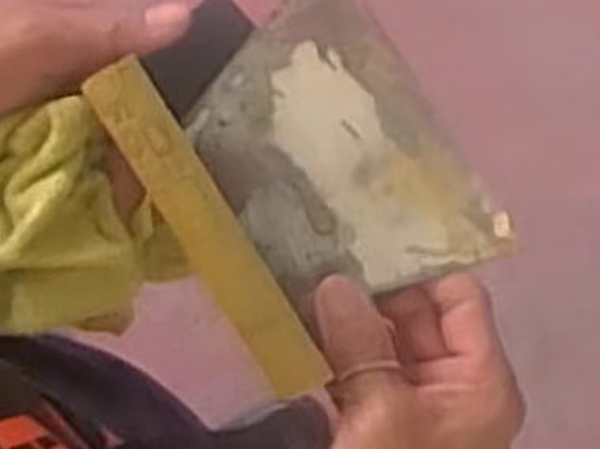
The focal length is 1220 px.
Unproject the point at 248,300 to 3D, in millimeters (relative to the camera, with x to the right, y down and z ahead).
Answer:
(-19, 28, 453)

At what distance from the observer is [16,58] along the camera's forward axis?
463mm

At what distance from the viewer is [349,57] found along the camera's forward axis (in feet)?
1.572

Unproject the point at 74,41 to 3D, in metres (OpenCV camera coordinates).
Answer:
(-0.086, -0.069, 0.462)

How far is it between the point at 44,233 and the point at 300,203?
100 millimetres

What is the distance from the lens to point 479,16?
151.6 cm

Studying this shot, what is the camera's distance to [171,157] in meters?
0.445

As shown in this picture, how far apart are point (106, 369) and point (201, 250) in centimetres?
30.1

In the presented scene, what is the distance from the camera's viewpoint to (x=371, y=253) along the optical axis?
488 millimetres

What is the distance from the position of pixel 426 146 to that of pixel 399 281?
5.5cm

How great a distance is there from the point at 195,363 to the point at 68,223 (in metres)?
0.939

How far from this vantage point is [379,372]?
46.6cm

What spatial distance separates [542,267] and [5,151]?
1067mm

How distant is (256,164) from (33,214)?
88 mm

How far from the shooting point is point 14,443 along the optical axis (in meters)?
0.429

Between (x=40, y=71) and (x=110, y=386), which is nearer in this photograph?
(x=40, y=71)

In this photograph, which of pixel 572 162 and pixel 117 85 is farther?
pixel 572 162

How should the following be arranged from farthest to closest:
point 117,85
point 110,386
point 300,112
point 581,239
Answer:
point 581,239, point 110,386, point 300,112, point 117,85

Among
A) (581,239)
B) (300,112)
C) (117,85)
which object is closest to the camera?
(117,85)

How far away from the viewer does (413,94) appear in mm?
483

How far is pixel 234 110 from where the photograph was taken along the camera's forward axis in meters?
0.482

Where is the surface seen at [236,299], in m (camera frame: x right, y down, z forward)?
(-0.023, 0.027, 0.454)

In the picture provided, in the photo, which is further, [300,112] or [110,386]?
[110,386]
